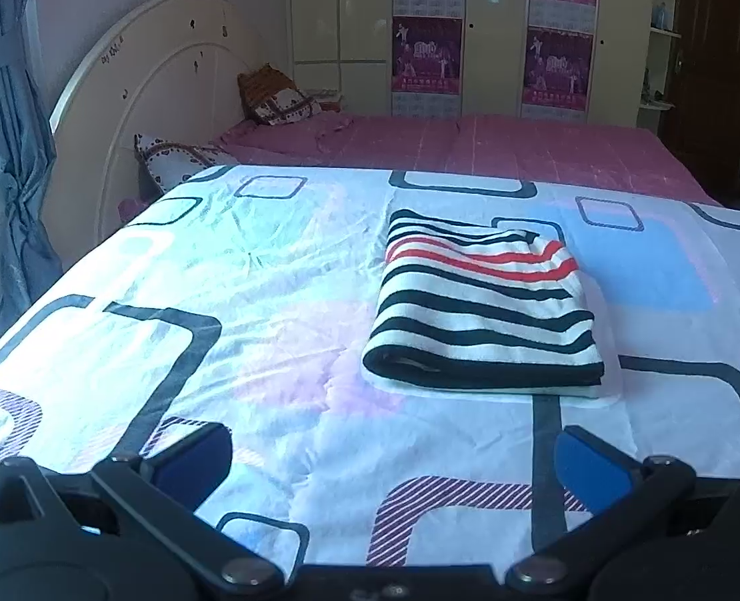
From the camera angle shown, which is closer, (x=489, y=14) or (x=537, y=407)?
(x=537, y=407)

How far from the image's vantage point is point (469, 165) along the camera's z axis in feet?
5.231

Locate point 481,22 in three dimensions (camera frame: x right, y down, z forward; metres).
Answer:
(0.596, -1.539, 2.387)

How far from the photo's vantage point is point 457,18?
239.5cm

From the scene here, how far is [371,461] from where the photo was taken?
363 millimetres

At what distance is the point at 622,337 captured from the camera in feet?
1.590

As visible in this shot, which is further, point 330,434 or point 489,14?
point 489,14

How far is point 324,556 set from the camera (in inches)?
11.65

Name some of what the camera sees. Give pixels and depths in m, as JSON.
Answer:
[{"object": "folded striped garment", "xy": [485, 306], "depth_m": 0.454}, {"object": "bed cover", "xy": [175, 286], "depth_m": 0.559}]

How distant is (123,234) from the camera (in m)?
0.665

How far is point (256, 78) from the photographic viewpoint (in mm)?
2012

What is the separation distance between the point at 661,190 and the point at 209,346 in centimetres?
156.2

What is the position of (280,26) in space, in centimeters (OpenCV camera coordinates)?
(-50.0, -147.6, 236.4)

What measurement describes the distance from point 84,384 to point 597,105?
2.933m

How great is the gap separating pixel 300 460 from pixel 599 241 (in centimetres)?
53.0

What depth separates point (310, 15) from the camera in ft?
8.113

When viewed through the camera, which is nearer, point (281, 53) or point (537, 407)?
point (537, 407)

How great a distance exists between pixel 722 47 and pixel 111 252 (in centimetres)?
376.1
